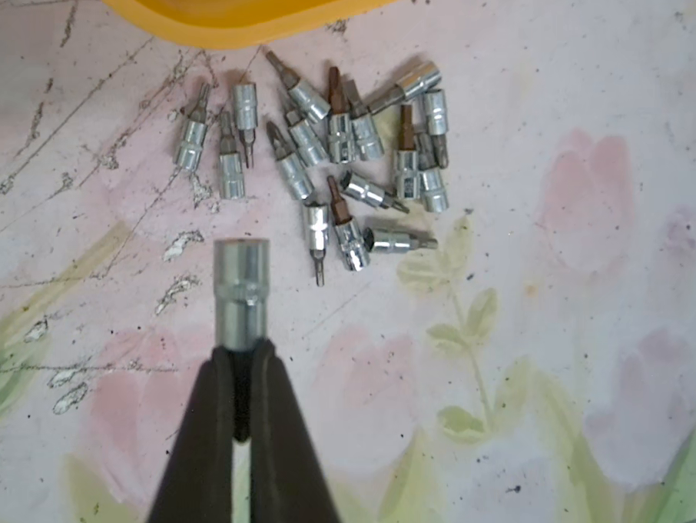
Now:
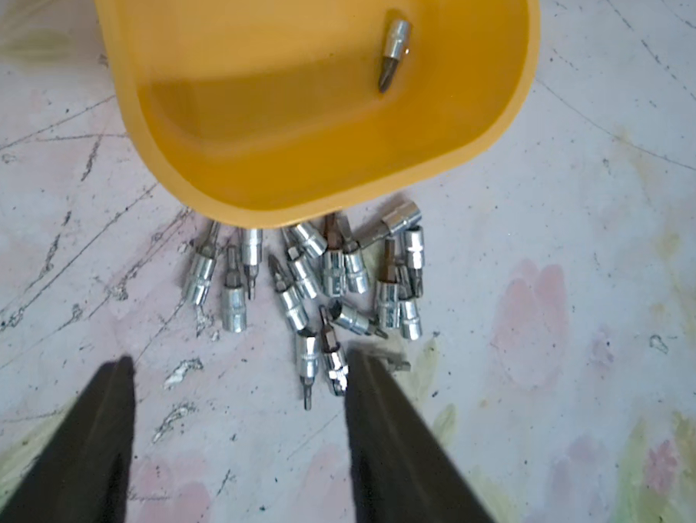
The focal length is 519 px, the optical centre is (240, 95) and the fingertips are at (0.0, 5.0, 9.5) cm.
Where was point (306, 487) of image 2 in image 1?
[326, 368]
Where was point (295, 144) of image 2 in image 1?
out of view
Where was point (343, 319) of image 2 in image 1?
[354, 189]
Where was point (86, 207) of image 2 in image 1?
[68, 74]
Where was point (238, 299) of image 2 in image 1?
[234, 166]
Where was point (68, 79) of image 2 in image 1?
out of view
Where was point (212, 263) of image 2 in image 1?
[204, 129]
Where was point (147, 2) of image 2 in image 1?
out of view
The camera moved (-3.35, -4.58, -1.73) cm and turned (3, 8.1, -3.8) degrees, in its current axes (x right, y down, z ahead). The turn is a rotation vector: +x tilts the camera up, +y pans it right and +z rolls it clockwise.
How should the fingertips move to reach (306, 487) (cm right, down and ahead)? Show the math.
In image 1: (326, 368)
Lens distortion: small, but non-square pixels can throw off triangulation
Estimated depth ≈ 24.4 cm
Right of the camera ≈ 3.1 cm
Down from the camera ≈ 17.3 cm
Offset = (right, down, depth) − fingertips = (3.1, 17.3, 24.4) − (0.0, 5.0, 9.5) = (3.1, 12.3, 14.9) cm
Between the fingers? no
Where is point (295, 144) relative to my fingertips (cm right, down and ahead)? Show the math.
In image 1: out of view, so can't triangulate
Estimated depth ≈ 23.3 cm
Right of the camera ≈ 2.5 cm
Down from the camera ≈ 2.0 cm
Offset = (right, down, depth) − fingertips = (2.5, 2.0, 23.3) − (0.0, 5.0, 9.5) = (2.5, -3.0, 13.8) cm
Between the fingers? no
